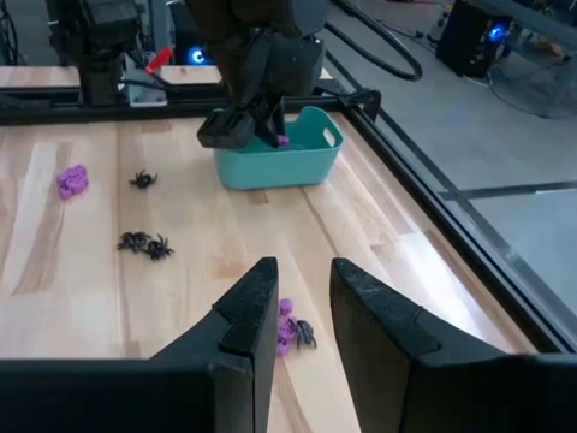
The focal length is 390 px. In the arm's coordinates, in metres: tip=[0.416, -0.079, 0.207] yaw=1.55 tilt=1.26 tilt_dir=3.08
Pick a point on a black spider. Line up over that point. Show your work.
Black spider: at (142, 181)
Going straight down, the gripper lands: below the picture
Offset right in the picture: about -0.144 m
Offset up in the picture: about 0.301 m
Picture right, in the arm's axes = (cos(yaw), sin(yaw)) = (cos(1.55), sin(1.55)) = (0.021, 1.000)
Picture up, in the arm's axes = (-sin(yaw), cos(yaw)) = (-1.000, 0.021)
Move = offset right * picture right + offset up * picture up = -0.144 * (0.021, 1.000) + 0.301 * (-1.000, 0.021) = (-0.304, -0.138) m
Target = tip + move = (0.416, -0.079) + (-0.304, -0.138) = (0.112, -0.217) m
Length of the move = sqrt((-0.304)^2 + (-0.138)^2) = 0.334 m
Lined up to begin with (within 0.02 m)? 0.334 >= 0.02, so no
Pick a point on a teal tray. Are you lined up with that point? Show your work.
Teal tray: at (255, 167)
Going straight down, the gripper lands: below the picture
Offset right in the picture: about -0.016 m
Offset up in the picture: about 0.299 m
Picture right, in the arm's axes = (cos(yaw), sin(yaw)) = (cos(1.55), sin(1.55)) = (0.021, 1.000)
Picture up, in the arm's axes = (-sin(yaw), cos(yaw)) = (-1.000, 0.021)
Move = offset right * picture right + offset up * picture up = -0.016 * (0.021, 1.000) + 0.299 * (-1.000, 0.021) = (-0.299, -0.010) m
Target = tip + move = (0.416, -0.079) + (-0.299, -0.010) = (0.117, -0.089) m
Length of the move = sqrt((-0.299)^2 + (-0.010)^2) = 0.299 m
Lined up (within 0.02 m)? 0.299 >= 0.02, so no
